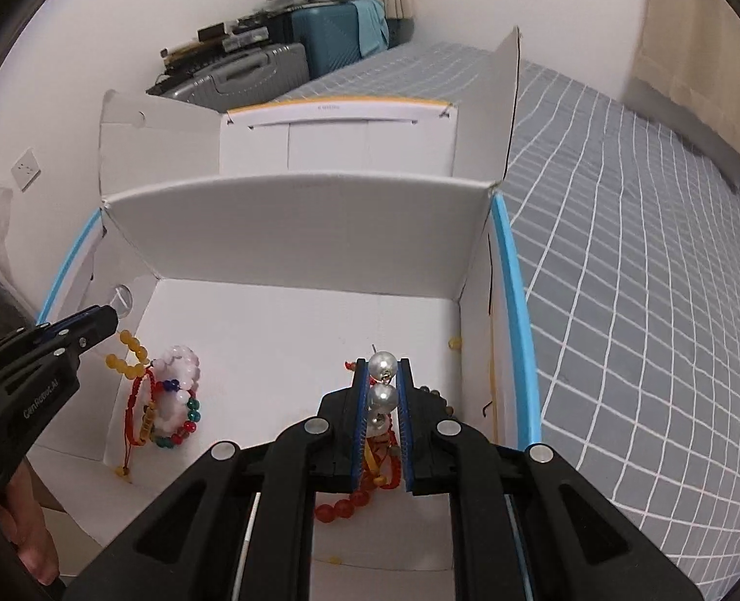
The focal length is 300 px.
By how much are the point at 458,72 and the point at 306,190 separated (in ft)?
2.711

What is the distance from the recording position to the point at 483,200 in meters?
0.161

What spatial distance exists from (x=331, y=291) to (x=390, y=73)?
75.1 centimetres

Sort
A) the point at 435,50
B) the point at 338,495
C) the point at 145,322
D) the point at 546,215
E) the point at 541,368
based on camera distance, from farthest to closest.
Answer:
the point at 435,50 > the point at 546,215 > the point at 145,322 > the point at 541,368 > the point at 338,495

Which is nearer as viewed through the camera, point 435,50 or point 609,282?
point 609,282

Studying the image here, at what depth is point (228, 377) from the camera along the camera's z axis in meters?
0.224

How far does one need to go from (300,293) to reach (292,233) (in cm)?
7.0

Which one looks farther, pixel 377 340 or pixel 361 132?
pixel 361 132

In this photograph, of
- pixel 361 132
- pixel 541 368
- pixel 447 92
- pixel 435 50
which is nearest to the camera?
pixel 541 368

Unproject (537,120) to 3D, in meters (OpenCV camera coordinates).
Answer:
(0.381, -0.416, 0.520)

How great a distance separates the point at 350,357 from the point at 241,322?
104mm

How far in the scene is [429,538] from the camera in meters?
0.152

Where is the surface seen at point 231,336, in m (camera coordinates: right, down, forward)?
(-0.123, 0.032, 0.244)

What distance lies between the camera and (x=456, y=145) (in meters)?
0.329

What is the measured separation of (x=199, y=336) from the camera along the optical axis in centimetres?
24.5

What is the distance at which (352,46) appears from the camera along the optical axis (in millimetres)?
732

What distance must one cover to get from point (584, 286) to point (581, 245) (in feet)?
0.225

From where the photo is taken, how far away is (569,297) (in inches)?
9.87

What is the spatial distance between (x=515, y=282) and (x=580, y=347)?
165 mm

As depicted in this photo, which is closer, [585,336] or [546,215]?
[585,336]

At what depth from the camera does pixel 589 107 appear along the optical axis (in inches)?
21.81

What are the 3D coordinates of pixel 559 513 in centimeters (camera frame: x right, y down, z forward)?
(3.8, 4.4, 4.0)

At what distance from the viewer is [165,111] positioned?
24.0 centimetres
